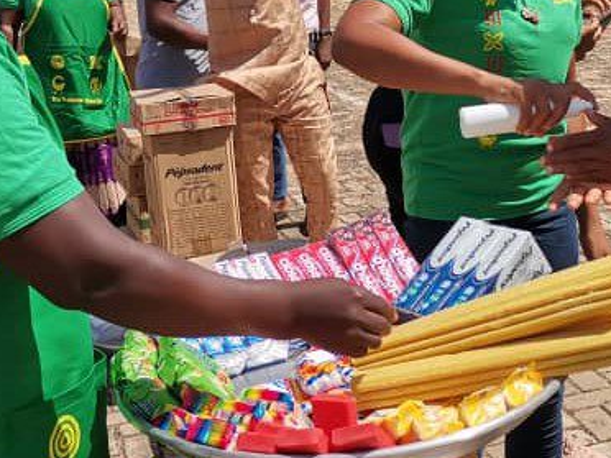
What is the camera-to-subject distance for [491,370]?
1.90 metres

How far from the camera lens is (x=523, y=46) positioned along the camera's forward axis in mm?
2914

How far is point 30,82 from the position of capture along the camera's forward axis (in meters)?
1.84

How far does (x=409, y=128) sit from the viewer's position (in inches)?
122

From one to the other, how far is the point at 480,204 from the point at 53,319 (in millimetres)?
1399

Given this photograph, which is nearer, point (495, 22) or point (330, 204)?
point (495, 22)

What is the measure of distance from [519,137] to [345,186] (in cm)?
535

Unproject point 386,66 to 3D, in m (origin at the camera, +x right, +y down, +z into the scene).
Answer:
(0.19, -0.38, 2.63)

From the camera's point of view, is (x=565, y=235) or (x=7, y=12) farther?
(x=7, y=12)

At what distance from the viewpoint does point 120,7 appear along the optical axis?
24.6 feet

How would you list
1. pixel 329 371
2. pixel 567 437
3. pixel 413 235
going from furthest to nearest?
1. pixel 567 437
2. pixel 413 235
3. pixel 329 371

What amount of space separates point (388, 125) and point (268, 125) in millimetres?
1483

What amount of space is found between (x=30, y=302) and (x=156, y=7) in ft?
16.4

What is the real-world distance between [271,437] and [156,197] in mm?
4173

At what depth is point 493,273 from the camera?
2193 millimetres

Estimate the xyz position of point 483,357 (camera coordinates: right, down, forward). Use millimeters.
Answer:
(294, 210, 1898)

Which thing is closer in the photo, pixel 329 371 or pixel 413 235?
pixel 329 371

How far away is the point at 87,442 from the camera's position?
2030mm

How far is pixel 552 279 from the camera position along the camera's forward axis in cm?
199

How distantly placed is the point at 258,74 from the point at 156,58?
3.68ft

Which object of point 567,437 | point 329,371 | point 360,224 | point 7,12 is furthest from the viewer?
point 7,12

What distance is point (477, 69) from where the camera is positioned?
267 cm

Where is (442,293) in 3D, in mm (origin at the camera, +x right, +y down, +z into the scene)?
(261, 120, 2184)
